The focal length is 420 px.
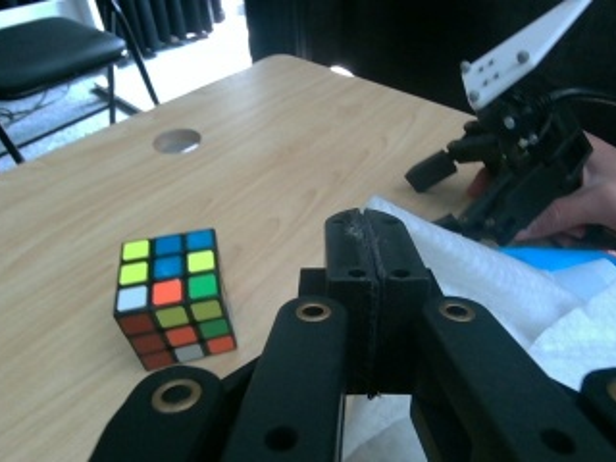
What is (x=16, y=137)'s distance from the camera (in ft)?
5.02

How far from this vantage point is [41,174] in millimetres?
405

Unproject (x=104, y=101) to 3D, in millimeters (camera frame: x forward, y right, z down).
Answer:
(1718, -824, -528)

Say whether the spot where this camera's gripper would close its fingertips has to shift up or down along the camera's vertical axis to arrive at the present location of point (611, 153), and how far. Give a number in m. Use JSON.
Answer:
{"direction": "up", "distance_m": 0.059}

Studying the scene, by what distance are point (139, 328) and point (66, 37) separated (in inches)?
48.05

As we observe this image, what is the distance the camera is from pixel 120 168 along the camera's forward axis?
0.41 m

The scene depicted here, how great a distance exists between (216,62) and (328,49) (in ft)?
4.05

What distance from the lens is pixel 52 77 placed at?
3.431 feet

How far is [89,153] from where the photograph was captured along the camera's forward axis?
428 mm

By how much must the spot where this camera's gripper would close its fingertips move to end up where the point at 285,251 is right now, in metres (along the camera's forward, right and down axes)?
(0.212, -0.030, 0.008)

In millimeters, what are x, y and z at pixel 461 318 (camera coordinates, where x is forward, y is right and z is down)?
(72, 27, 15)

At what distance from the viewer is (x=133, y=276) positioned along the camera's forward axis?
235 mm

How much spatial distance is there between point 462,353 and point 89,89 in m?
2.09

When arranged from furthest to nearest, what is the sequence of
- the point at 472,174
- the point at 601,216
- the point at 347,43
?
the point at 347,43 > the point at 472,174 > the point at 601,216

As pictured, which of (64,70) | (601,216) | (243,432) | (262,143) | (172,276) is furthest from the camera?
(64,70)

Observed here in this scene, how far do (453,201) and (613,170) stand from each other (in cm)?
12.3

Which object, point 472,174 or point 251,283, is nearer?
point 251,283

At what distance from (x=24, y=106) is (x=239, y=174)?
68.84 inches

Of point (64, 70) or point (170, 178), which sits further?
point (64, 70)

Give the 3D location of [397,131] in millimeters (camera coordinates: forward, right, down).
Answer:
(452, 98, -108)

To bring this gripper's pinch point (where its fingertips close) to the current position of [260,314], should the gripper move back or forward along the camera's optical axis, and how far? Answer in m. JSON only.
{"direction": "forward", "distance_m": 0.170}

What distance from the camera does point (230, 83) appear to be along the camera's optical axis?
1.776ft

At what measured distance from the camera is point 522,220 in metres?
0.27

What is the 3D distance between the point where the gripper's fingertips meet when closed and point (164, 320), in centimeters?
15.0

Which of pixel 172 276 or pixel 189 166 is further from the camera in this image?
pixel 189 166

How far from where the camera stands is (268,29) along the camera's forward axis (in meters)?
1.04

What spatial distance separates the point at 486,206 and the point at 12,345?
0.32 metres
